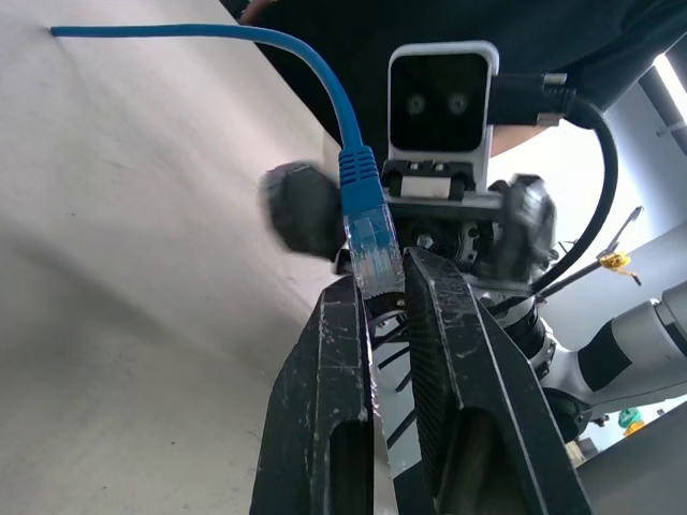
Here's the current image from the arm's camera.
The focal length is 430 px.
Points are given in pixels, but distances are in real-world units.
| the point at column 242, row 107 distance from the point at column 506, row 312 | 25.7cm. |
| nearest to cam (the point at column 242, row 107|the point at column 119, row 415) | The point at column 119, row 415. |
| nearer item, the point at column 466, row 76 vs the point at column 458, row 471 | The point at column 458, row 471. |
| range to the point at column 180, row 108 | 25.3cm. |
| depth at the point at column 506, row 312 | 26.8cm. |
